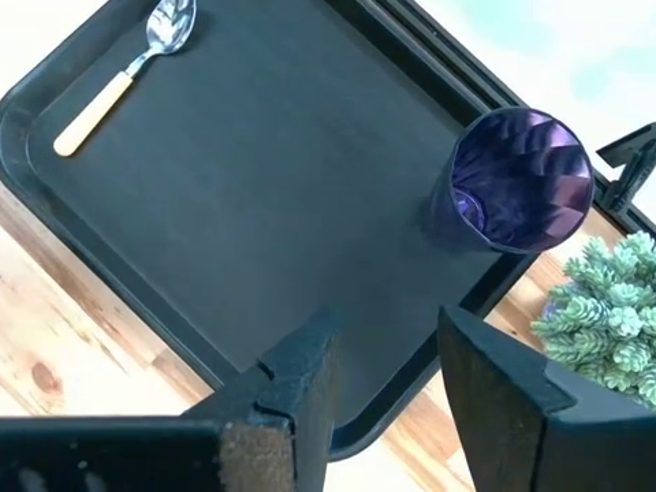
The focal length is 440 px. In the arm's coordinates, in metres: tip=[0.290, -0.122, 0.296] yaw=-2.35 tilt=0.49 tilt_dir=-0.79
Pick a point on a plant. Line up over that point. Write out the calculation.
Plant: pixel (645, 325)
Going straight down, the gripper lands at: (363, 309)
Offset right in the image ≈ 0.183 m
Offset up in the image ≈ -0.010 m
Image right, in the arm's axes = (cos(yaw), sin(yaw)) = (cos(-2.35), sin(-2.35)) = (-0.703, -0.711)
Image up, in the arm's axes = (-sin(yaw), cos(yaw)) = (0.711, -0.703)
Move = offset right × image right + offset up × image up = 0.183 × (-0.703, -0.711) + (-0.010) × (0.711, -0.703) = (-0.136, -0.123) m
New position = tip + move = (0.290, -0.122) + (-0.136, -0.123) = (0.154, -0.245) m
Distance to move = √((-0.136)² + (-0.123)²) = 0.183 m
Already lined up (within 0.02 m)? 0.183 ≥ 0.02, so no
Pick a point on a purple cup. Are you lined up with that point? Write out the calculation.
Purple cup: pixel (514, 189)
Going straight down, the gripper lands at: (363, 309)
Offset right in the image ≈ 0.119 m
Offset up in the image ≈ 0.095 m
Image right, in the arm's axes = (cos(yaw), sin(yaw)) = (cos(-2.35), sin(-2.35)) = (-0.703, -0.711)
Image up, in the arm's axes = (-sin(yaw), cos(yaw)) = (0.711, -0.703)
Move = offset right × image right + offset up × image up = 0.119 × (-0.703, -0.711) + 0.095 × (0.711, -0.703) = (-0.016, -0.151) m
New position = tip + move = (0.290, -0.122) + (-0.016, -0.151) = (0.274, -0.273) m
Distance to move = √((-0.016)² + (-0.151)²) = 0.152 m
Lined up (within 0.02 m)? 0.152 ≥ 0.02, so no
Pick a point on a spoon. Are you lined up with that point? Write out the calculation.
Spoon: pixel (171, 19)
Going straight down, the gripper lands at: (363, 309)
Offset right in the image ≈ -0.186 m
Offset up in the image ≈ 0.278 m
Image right, in the arm's axes = (cos(yaw), sin(yaw)) = (cos(-2.35), sin(-2.35)) = (-0.703, -0.711)
Image up, in the arm's axes = (-sin(yaw), cos(yaw)) = (0.711, -0.703)
Move = offset right × image right + offset up × image up = -0.186 × (-0.703, -0.711) + 0.278 × (0.711, -0.703) = (0.328, -0.063) m
New position = tip + move = (0.290, -0.122) + (0.328, -0.063) = (0.618, -0.185) m
Distance to move = √(0.328² + (-0.063)²) = 0.334 m
Lined up (within 0.02 m)? 0.334 ≥ 0.02, so no
